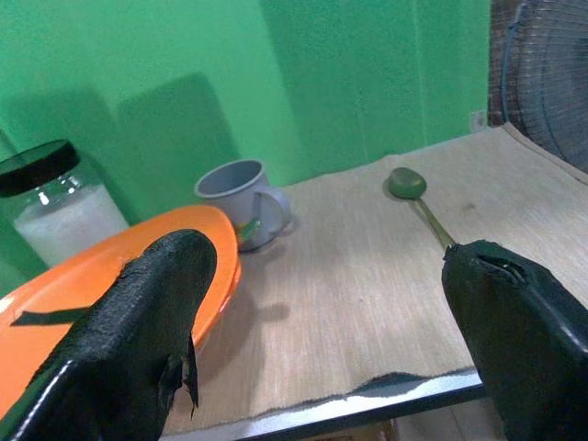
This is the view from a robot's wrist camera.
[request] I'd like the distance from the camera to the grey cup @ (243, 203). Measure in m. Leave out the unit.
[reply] 0.366
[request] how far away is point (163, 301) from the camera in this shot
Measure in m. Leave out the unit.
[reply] 0.070
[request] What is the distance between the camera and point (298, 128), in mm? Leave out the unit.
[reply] 461
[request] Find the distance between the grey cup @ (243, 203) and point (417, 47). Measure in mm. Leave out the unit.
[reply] 273
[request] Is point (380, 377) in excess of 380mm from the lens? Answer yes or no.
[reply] no
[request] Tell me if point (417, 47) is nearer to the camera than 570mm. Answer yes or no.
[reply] yes
